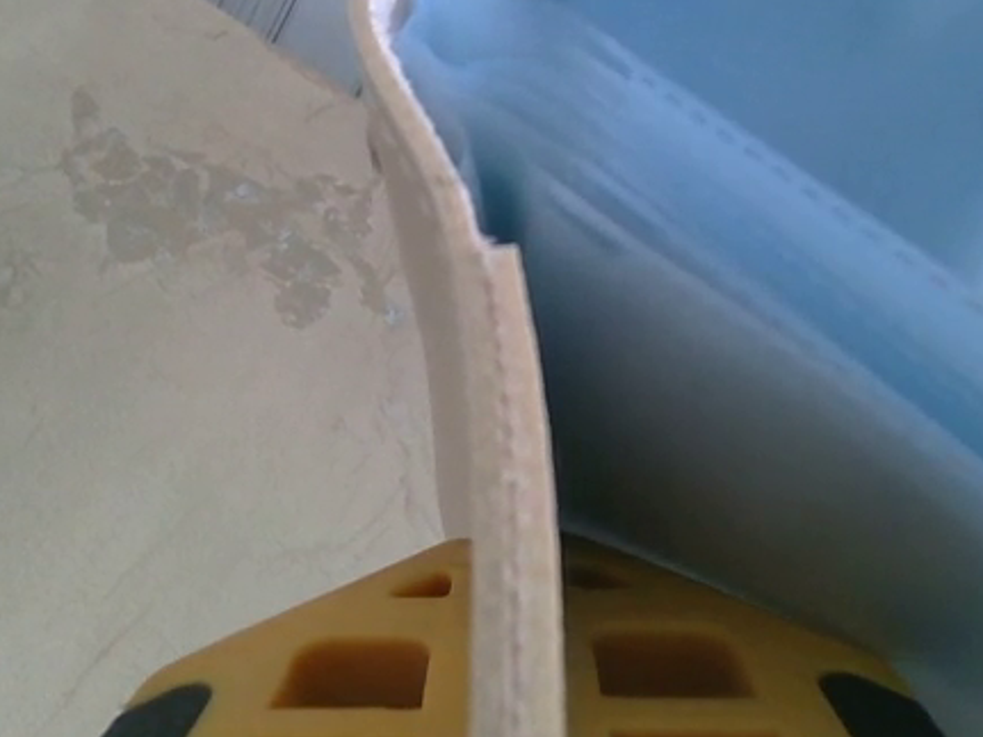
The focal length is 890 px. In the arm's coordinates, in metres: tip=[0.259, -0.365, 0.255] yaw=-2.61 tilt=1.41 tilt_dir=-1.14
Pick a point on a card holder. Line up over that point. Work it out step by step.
Card holder: pixel (769, 174)
Where the gripper would land: (507, 572)
Offset right in the picture: about -0.008 m (measured in the arm's xy plane; from this camera angle, the point appears right of the landing spot)
Offset up in the picture: about 0.001 m
Picture right, in the arm's axes = (cos(yaw), sin(yaw)) = (cos(-2.61), sin(-2.61)) = (-0.862, -0.507)
Picture up, in the arm's axes = (-sin(yaw), cos(yaw)) = (0.507, -0.862)
Move = offset right * picture right + offset up * picture up = -0.008 * (-0.862, -0.507) + 0.001 * (0.507, -0.862) = (0.007, 0.003) m
New position = tip + move = (0.259, -0.365) + (0.007, 0.003) = (0.266, -0.362) m
Length of the move = sqrt(0.007^2 + 0.003^2) = 0.008 m
Lined up to begin with (within 0.02 m)? 0.008 < 0.02, so yes
